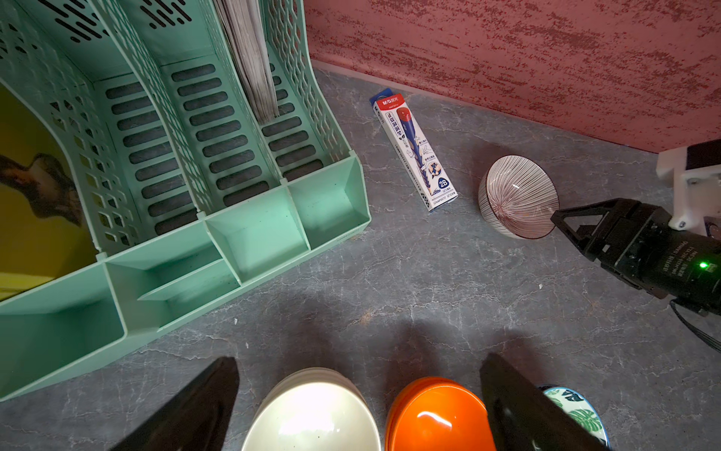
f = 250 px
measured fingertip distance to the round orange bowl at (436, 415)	24.4 centimetres
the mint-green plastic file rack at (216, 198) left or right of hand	left
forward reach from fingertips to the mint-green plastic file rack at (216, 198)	23.4 centimetres
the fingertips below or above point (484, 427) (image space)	above
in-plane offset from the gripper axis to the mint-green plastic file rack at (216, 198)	17.7 centimetres to the left; 2.9 centimetres down
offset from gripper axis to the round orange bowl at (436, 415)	8.5 centimetres to the right; 20.9 centimetres down
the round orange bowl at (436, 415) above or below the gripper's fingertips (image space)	below
